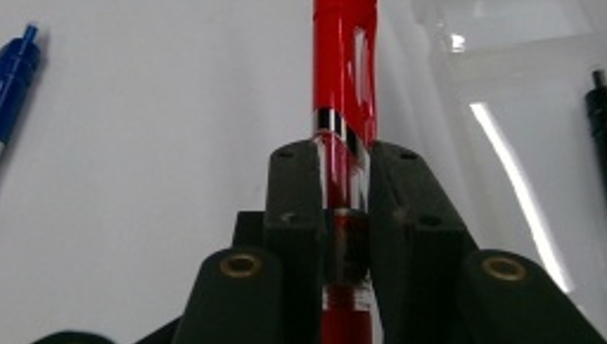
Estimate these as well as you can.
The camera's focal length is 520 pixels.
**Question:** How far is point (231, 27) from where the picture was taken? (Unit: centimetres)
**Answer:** 20.6 centimetres.

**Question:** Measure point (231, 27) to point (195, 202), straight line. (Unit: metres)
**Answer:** Straight line: 0.076 metres.

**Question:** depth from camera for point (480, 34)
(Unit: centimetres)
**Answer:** Around 20.2 centimetres.

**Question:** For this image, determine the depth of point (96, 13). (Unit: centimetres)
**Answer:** It's roughly 21.1 centimetres from the lens.

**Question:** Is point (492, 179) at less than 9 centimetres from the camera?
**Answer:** no

